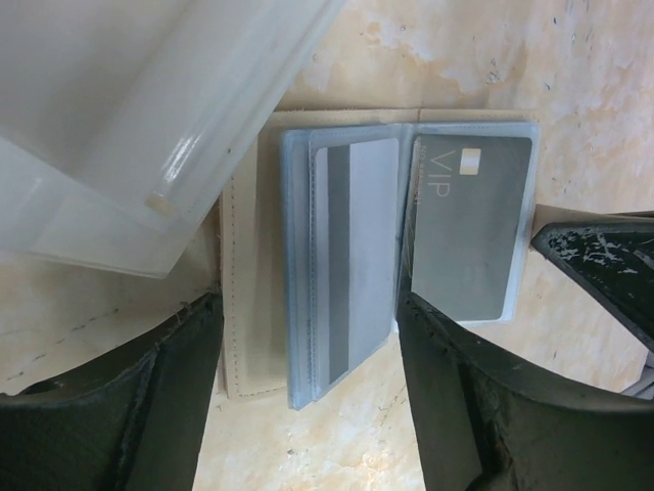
### Who's closer to the camera, pixel (478, 129) or pixel (171, 109)?
pixel (171, 109)

### Depth of pixel (244, 455) from the viewer?
17.8 centimeters

### Is pixel (384, 402) farther from the camera than pixel (624, 40)?
no

### Depth-wise, which is further back, pixel (510, 406) or pixel (229, 425)?
pixel (229, 425)

### What distance is there between pixel (244, 455) and pixel (478, 129)?
16.5 centimeters

